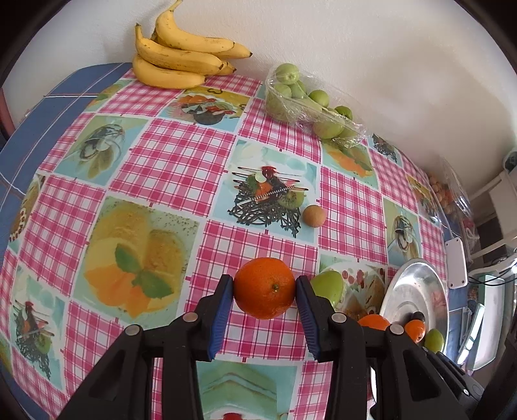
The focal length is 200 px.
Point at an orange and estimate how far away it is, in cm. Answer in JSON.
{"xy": [264, 285], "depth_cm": 11.1}
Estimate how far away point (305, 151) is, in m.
0.268
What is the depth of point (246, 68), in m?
0.305
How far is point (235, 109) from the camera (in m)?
0.271
